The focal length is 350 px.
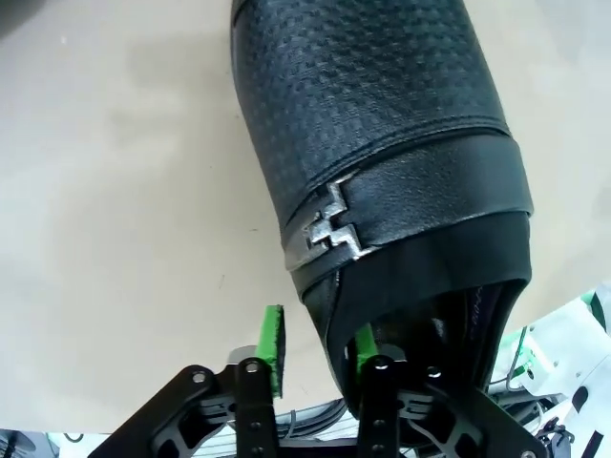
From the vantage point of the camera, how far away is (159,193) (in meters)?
0.156

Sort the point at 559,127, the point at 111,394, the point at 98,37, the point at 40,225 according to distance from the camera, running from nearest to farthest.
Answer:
the point at 98,37 → the point at 40,225 → the point at 559,127 → the point at 111,394

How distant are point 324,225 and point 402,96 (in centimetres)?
4.2

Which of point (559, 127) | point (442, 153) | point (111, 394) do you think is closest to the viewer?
point (442, 153)

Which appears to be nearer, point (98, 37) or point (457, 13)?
point (457, 13)

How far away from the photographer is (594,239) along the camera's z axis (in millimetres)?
222

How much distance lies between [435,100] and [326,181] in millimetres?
38

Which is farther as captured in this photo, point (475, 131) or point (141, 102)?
point (141, 102)

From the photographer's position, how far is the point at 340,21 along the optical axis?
9.0cm

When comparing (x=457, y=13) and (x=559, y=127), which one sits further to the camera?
(x=559, y=127)

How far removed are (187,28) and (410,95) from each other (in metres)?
0.102

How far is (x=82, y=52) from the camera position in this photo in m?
0.119

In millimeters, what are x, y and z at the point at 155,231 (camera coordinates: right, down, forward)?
(-76, 0, 164)

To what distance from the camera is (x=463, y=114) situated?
0.083m

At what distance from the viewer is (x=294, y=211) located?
0.351ft

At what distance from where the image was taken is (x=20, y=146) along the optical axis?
130 mm

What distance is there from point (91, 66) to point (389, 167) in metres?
0.138

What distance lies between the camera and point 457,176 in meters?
0.079

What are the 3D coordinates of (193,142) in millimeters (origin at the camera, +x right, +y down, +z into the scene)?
(-51, -40, 148)

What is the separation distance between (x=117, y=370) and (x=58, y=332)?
0.049 m

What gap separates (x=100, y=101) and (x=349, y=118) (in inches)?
4.61

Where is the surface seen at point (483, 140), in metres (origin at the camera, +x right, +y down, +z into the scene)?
(0.047, -0.024, 0.080)

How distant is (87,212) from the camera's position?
0.502 ft
